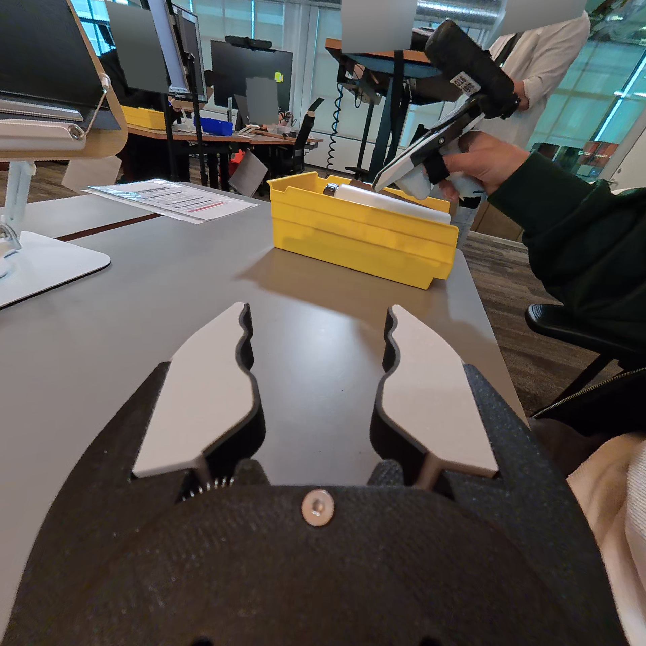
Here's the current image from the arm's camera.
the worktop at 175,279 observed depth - 33.5 centimeters
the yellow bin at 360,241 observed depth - 40.9 centimeters
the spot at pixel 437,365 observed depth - 8.7 centimeters
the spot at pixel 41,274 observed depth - 29.4 centimeters
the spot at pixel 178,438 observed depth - 6.6 centimeters
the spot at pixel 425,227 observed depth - 36.7 centimeters
